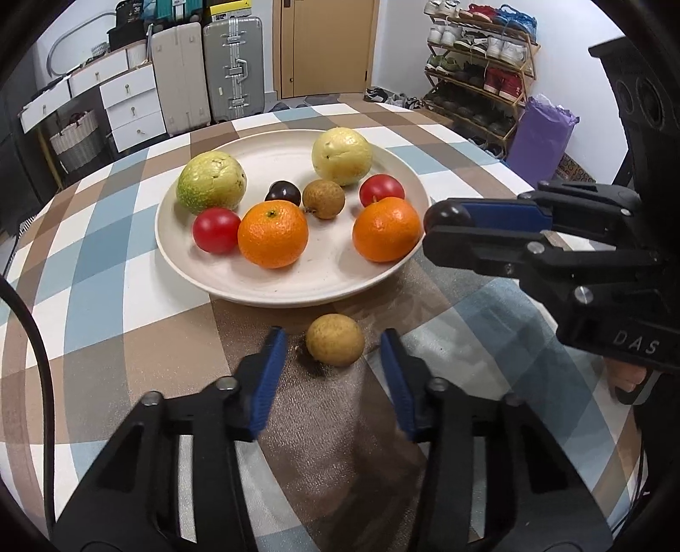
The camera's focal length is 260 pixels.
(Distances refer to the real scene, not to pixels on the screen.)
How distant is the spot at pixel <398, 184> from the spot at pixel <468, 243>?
96 mm
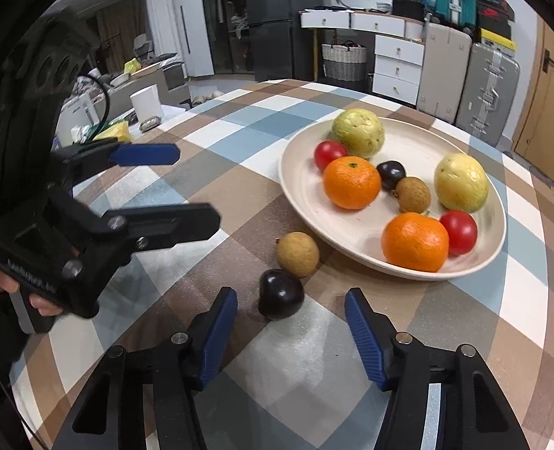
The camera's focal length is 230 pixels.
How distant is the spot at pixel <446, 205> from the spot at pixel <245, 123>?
263 mm
